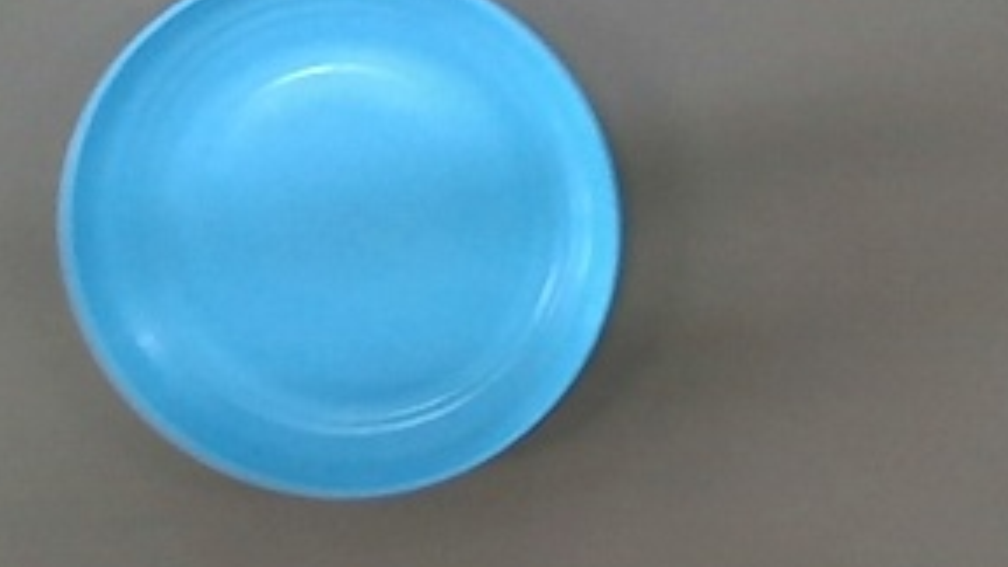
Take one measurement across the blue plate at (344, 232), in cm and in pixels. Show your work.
Actual span ≈ 19.8 cm
Edge pixels: (57, 227), (621, 227)
Span in the image = 621 - 57 = 564 px
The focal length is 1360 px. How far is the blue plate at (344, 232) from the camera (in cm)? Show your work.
Depth = focal length * actual span / span in the image = 1360 * 19.8 / 564 = 47.7 cm
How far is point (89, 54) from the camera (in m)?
0.486
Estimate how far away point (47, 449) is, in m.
0.519
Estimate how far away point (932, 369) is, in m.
0.529
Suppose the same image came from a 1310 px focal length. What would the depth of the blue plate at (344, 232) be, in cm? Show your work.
Depth = focal length * actual span / span in the image = 1310 * 19.8 / 564 = 46.0 cm
